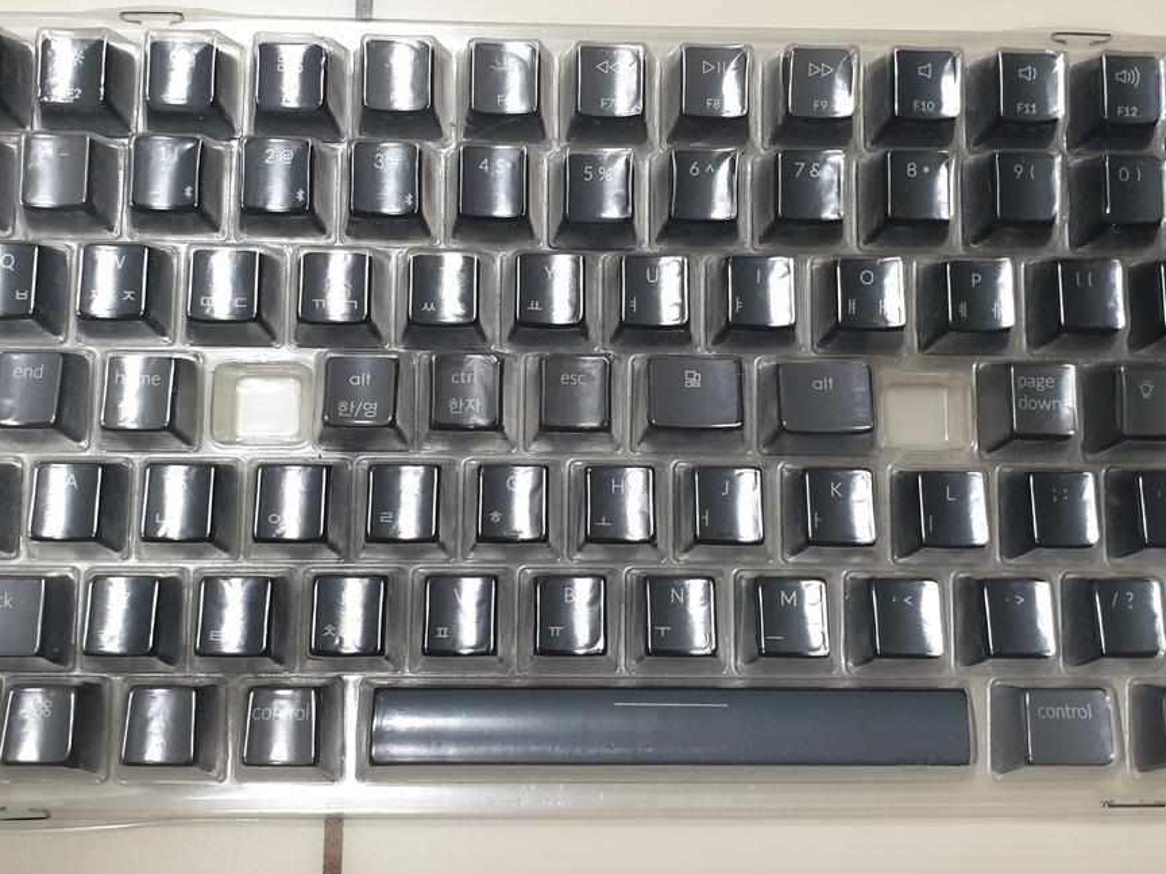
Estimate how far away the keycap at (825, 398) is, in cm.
25.8
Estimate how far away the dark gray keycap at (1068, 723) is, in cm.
25.1
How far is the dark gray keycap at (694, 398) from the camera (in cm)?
25.6
